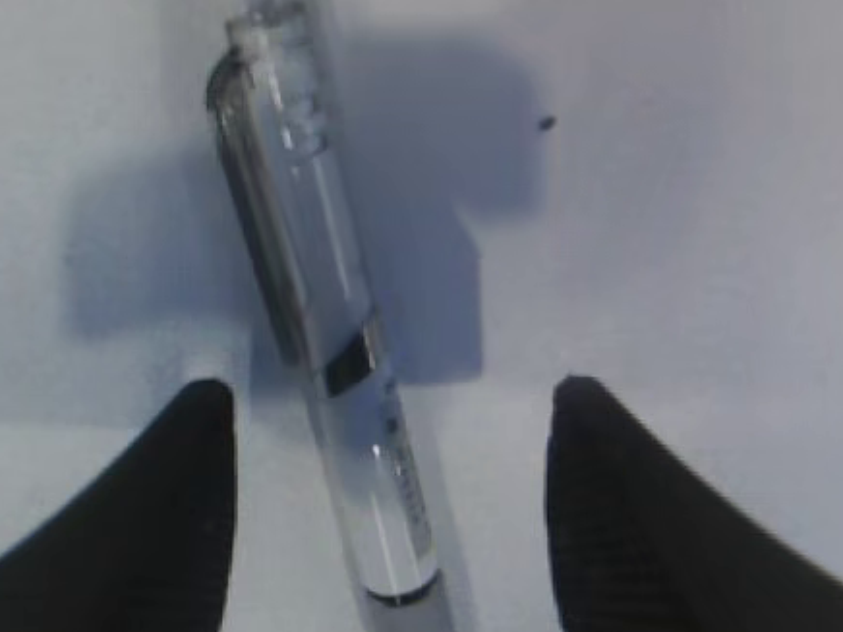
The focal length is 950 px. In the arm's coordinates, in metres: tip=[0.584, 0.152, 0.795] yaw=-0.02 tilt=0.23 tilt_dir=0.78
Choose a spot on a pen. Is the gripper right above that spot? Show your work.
Pen: pixel (319, 308)
Where the gripper would land: (382, 414)
Error right in the image: about -0.008 m
Error up in the image: about 0.016 m
Image right, in the arm's axes = (cos(yaw), sin(yaw)) = (cos(-0.02), sin(-0.02)) = (1.000, -0.020)
Image up, in the arm's axes = (-sin(yaw), cos(yaw)) = (0.020, 1.000)
Move = error right * image right + error up * image up = -0.008 * (1.000, -0.020) + 0.016 * (0.020, 1.000) = (-0.008, 0.016) m
New position = tip + move = (0.584, 0.152) + (-0.008, 0.016) = (0.576, 0.168) m
Length of the move = sqrt((-0.008)^2 + 0.016^2) = 0.018 m
Lined up (within 0.02 m)? 0.018 < 0.02, so yes
